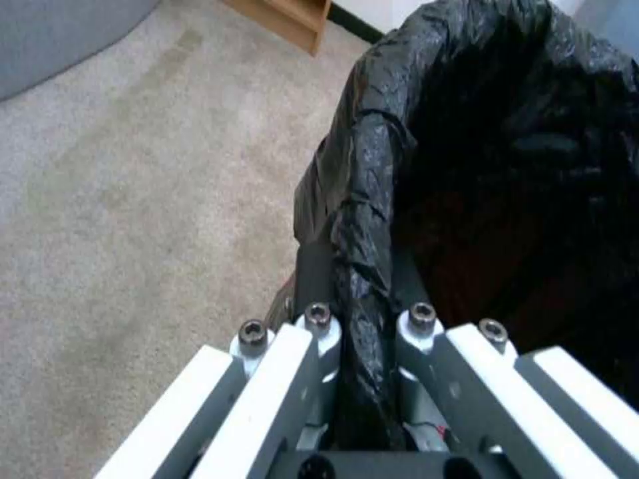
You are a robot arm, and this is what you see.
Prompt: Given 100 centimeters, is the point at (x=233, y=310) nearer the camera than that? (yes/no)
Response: Yes.

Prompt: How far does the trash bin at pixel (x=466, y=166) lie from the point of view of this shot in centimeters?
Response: 19.4

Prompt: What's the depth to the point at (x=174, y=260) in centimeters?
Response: 44.9

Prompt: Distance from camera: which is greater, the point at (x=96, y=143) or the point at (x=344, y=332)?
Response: point at (x=96, y=143)

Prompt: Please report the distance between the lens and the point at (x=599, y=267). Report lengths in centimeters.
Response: 19.9

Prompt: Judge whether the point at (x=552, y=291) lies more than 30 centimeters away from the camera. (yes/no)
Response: No.

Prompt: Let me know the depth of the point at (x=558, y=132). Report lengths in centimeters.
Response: 17.6

